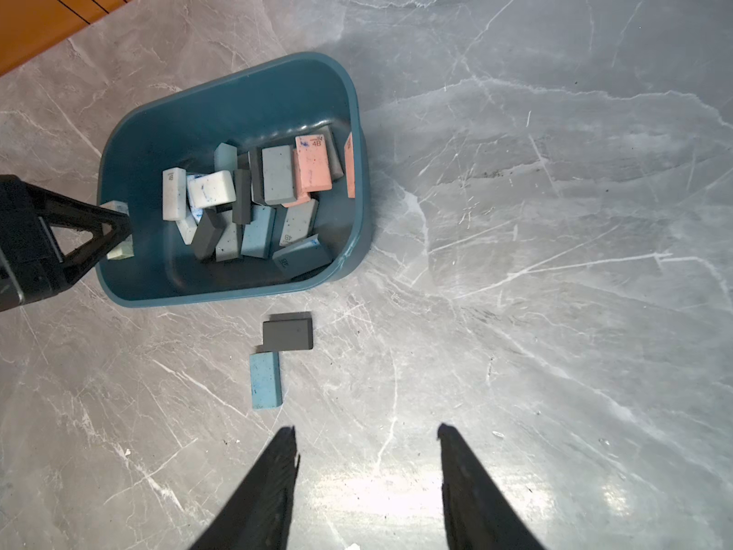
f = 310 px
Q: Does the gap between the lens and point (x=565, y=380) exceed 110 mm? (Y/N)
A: Y
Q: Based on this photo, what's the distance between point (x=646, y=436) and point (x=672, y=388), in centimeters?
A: 3.3 cm
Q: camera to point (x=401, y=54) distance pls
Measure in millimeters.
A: 272 mm
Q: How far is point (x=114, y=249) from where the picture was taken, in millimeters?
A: 251 mm
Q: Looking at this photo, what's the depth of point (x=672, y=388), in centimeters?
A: 19.6 cm
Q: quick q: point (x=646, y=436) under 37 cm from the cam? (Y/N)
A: Y
